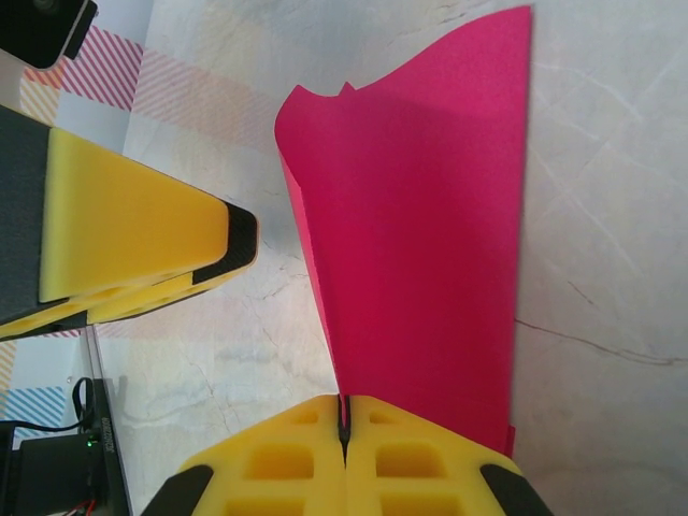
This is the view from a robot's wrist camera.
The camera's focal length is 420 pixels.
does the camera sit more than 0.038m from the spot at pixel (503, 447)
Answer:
yes
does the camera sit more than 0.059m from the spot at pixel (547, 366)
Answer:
yes
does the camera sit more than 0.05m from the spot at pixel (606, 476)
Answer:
yes
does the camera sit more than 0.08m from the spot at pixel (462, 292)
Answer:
yes
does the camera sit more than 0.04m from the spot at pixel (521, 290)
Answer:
yes
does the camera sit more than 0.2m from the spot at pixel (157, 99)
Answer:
yes
